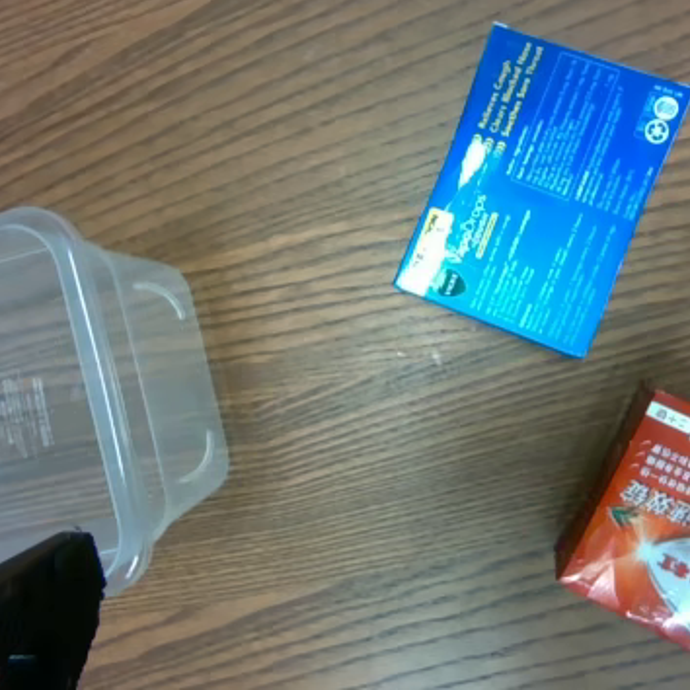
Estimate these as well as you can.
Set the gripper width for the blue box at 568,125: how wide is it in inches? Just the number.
3.1
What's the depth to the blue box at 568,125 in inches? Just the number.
9.7
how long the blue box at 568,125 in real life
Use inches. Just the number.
4.3
